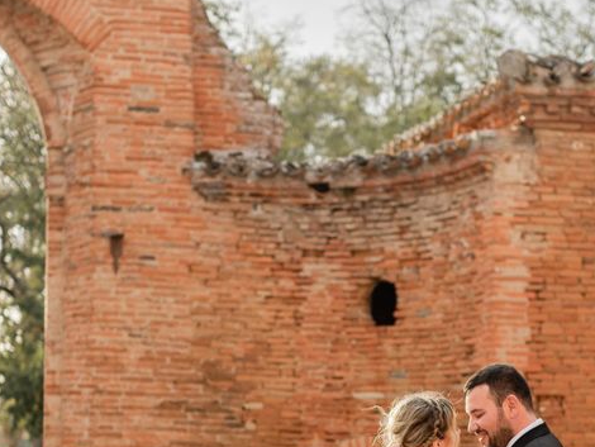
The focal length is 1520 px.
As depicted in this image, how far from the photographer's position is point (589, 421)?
11.5 metres

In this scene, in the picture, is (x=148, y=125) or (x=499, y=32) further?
(x=499, y=32)

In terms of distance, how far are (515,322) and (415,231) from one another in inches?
61.9

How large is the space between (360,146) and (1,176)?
763 cm

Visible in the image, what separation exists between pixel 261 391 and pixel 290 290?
3.01 ft

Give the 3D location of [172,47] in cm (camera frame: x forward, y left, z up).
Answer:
(1352, 111, 156)

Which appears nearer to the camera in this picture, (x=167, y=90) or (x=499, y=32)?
(x=167, y=90)

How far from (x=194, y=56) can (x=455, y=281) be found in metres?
3.30

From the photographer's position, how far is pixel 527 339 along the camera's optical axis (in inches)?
453

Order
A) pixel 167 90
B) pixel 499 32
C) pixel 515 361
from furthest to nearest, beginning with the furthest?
pixel 499 32 > pixel 167 90 > pixel 515 361

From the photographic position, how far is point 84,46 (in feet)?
44.3

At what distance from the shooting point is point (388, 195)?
1302 cm

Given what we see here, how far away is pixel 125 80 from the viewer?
13.4 meters

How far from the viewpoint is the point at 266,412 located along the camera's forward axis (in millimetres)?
13205

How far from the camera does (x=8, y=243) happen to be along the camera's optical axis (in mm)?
24900

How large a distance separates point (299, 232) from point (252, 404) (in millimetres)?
1559

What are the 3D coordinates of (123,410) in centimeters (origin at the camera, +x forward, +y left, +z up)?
(1302, 149, -160)

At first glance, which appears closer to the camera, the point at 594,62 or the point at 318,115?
the point at 594,62

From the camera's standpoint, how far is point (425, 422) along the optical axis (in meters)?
5.18

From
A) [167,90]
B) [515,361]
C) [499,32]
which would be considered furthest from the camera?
[499,32]

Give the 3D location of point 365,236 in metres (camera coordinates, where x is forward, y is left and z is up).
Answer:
(13.15, -0.59, -0.11)

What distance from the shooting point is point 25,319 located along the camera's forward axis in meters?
24.9

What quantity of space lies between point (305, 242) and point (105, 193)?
70.8 inches
